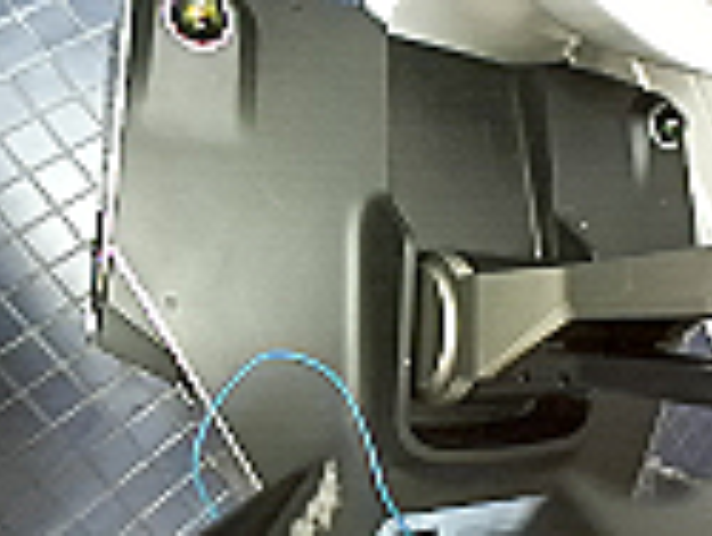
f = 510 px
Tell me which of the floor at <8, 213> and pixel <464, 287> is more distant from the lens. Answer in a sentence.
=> Looking at the floor at <8, 213> and pixel <464, 287>, the one further back is the floor at <8, 213>.
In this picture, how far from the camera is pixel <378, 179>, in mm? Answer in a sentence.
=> The estimated depth of pixel <378, 179> from the camera is 458 millimeters.
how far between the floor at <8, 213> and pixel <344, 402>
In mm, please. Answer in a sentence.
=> Going straight from the floor at <8, 213> to pixel <344, 402> covers 472 millimeters.
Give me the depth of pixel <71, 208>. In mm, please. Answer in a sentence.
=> In camera coordinates, pixel <71, 208> has a depth of 638 millimeters.
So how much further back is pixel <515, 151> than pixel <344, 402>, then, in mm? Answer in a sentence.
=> Subtracting the depth of pixel <344, 402> from that of pixel <515, 151> gives 155 millimeters.
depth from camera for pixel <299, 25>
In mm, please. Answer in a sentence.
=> Seen from the camera, pixel <299, 25> lies at a depth of 464 millimeters.
